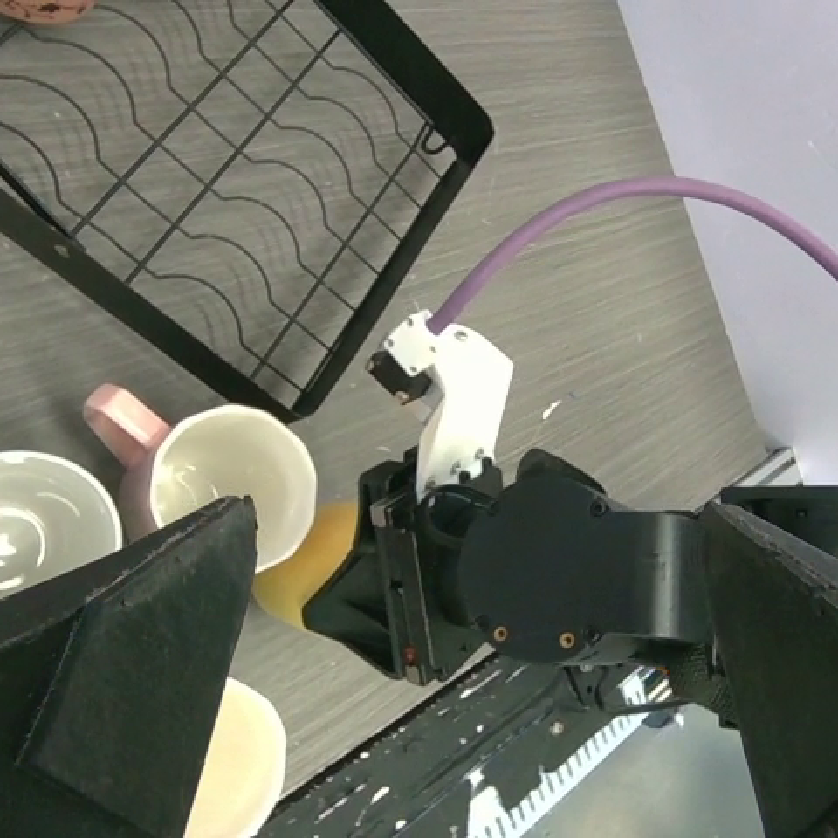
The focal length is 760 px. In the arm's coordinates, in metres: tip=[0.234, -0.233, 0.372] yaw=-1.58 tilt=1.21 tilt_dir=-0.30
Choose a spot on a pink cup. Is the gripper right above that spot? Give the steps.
Pink cup: pixel (229, 453)
Where the gripper would land: (102, 575)
Gap right in the image ~ 0.032 m
Gap up in the image ~ 0.058 m
Image right, in the arm's axes = (cos(yaw), sin(yaw)) = (cos(-1.58), sin(-1.58)) = (-0.009, -1.000)
Image up, in the arm's axes = (-sin(yaw), cos(yaw)) = (1.000, -0.009)
Move = gap right * image right + gap up * image up = 0.032 * (-0.009, -1.000) + 0.058 * (1.000, -0.009) = (0.058, -0.033) m
New position = tip + move = (0.234, -0.233) + (0.058, -0.033) = (0.292, -0.266) m
Length of the move = sqrt(0.058**2 + (-0.033)**2) = 0.067 m
Lined up (within 0.02 m)? 0.067 >= 0.02, so no
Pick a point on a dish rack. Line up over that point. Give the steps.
Dish rack: pixel (219, 149)
Where the gripper would land: (102, 575)
Gap right in the image ~ 0.033 m
Gap up in the image ~ 0.267 m
Image right, in the arm's axes = (cos(yaw), sin(yaw)) = (cos(-1.58), sin(-1.58)) = (-0.009, -1.000)
Image up, in the arm's axes = (-sin(yaw), cos(yaw)) = (1.000, -0.009)
Move = gap right * image right + gap up * image up = 0.033 * (-0.009, -1.000) + 0.267 * (1.000, -0.009) = (0.267, -0.035) m
New position = tip + move = (0.234, -0.233) + (0.267, -0.035) = (0.501, -0.268) m
Length of the move = sqrt(0.267**2 + (-0.035)**2) = 0.269 m
Already lined up (within 0.02 m)? 0.269 >= 0.02, so no
